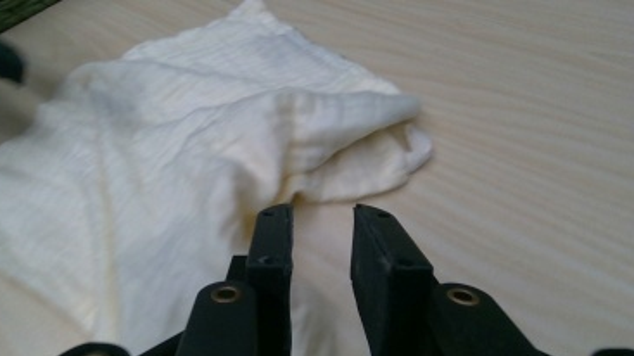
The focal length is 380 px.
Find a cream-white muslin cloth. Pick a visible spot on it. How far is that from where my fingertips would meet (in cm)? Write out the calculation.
Where the fingertips would meet: pixel (313, 236), depth ~ 11.2 cm
Cream-white muslin cloth: pixel (145, 116), depth ~ 23.9 cm
Ahead = object depth - fingertip depth = 23.9 - 11.2 = 12.7 cm
Right of the fingertips ~ -9.7 cm
Down from the fingertips ~ -6.7 cm
Total distance = sqrt(ahead**2 + right**2 + down**2) = sqrt(12.7**2 + (-9.7)**2 + (-6.7)**2) = 17.3 cm
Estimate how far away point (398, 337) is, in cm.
7.5
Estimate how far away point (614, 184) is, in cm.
17.1
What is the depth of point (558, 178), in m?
0.176
